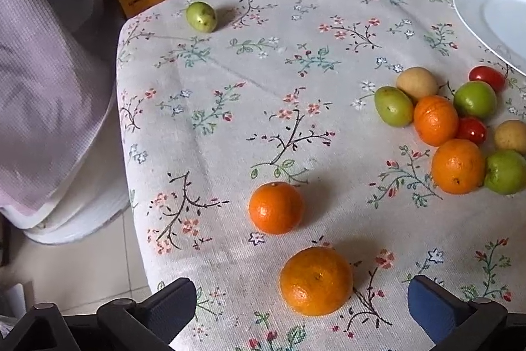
Query: Assuming they are the same real size, which would fill less of this camera's frame, the mandarin at column 316, row 280 or the lone green fruit at column 200, row 15?
Result: the lone green fruit
Query: If you packed items into a bag while scanning the picture left to right, would the lone green fruit at column 200, row 15 go in after the mandarin at column 316, row 280?
Result: no
Query: Name the side of the lone green fruit at column 200, row 15 where the mandarin at column 316, row 280 is, left or right.
Result: right
